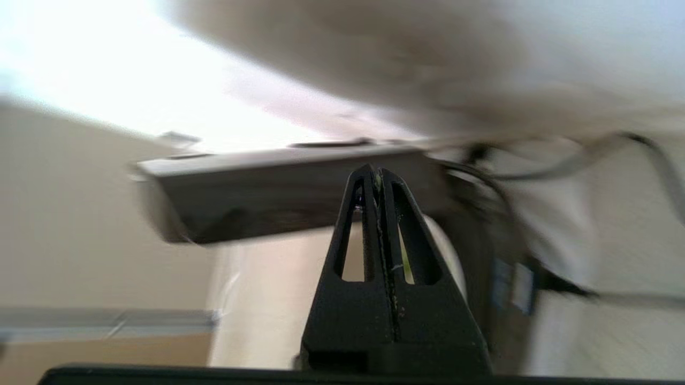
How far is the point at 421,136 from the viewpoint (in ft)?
1.537

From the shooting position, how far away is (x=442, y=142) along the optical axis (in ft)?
1.550

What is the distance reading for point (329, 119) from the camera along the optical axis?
0.477 m
